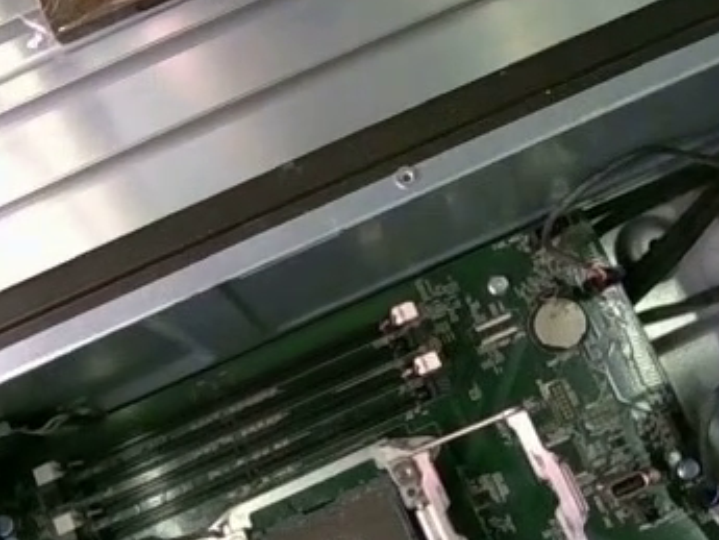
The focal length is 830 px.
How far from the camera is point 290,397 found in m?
0.318

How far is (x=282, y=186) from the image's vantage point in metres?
0.182

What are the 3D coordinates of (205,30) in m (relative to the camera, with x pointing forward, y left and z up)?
(0.380, 0.070, 0.107)

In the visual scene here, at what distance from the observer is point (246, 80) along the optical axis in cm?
37.3

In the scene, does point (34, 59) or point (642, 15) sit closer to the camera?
point (642, 15)

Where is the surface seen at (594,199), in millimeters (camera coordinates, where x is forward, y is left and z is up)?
(344, -96, 29)

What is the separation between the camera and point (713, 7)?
0.620ft

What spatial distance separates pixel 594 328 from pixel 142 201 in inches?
7.80

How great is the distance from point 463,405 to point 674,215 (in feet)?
0.399

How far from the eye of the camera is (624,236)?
1.141ft

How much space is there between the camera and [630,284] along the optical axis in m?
0.338

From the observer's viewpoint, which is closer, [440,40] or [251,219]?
[251,219]

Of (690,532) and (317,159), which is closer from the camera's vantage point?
(317,159)

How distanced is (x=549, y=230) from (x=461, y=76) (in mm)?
93

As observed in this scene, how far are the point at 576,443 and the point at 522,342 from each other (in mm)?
44

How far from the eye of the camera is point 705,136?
0.322 metres

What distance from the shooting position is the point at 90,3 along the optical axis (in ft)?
1.231
